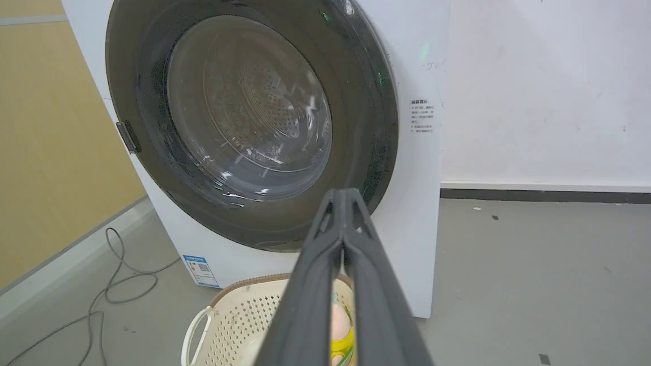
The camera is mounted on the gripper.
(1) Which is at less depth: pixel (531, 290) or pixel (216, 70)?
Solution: pixel (216, 70)
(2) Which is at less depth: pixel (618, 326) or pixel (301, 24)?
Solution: pixel (301, 24)
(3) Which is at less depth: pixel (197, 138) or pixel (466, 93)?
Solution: pixel (197, 138)
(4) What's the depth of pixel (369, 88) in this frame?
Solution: around 0.341 m
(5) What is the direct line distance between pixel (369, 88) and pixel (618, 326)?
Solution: around 0.720 m
